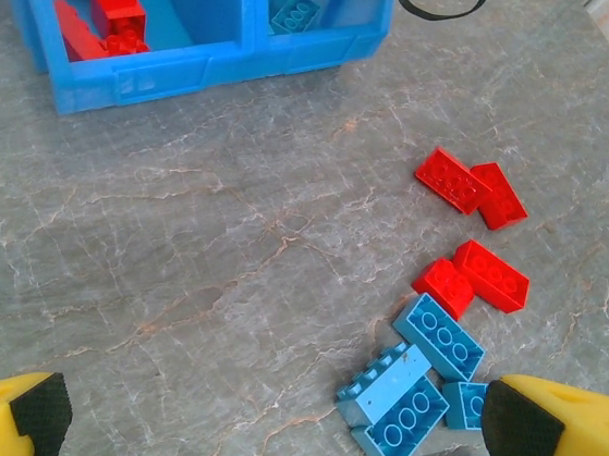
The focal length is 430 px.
pointing at the bright blue bin @ <222, 50>: required horizontal and vertical move
Answer in a sentence.
Along its own axes, the gripper should go toward the bright blue bin @ <222, 50> by 4.3 centimetres to the left and 5.8 centimetres up.

From the wrist camera, does the red block @ <496, 281> show up left or right of the gripper? Answer in a sentence.
Compared with the jaws, the red block @ <496, 281> is off to the right.

Teleop check — nudging the hand 10 centimetres forward, would it still be short of the red block @ <496, 281>? (Y/N)
Y

From the tips of the fingers, how far forward along the approach axis is the bright blue bin @ <222, 50>? Answer in a sentence.
Depth-wise, along the approach, the bright blue bin @ <222, 50> lies in front of the fingers by 28.5 centimetres.

